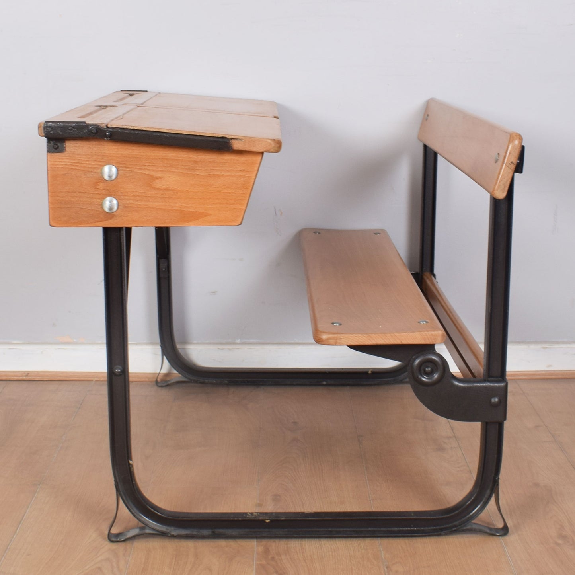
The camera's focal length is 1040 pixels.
the wooden desk lid at [171, 121] distance from viewpoint = 6 feet.
farther item, the desk storage box vs the wooden seat plank at [363, 291] = The wooden seat plank.
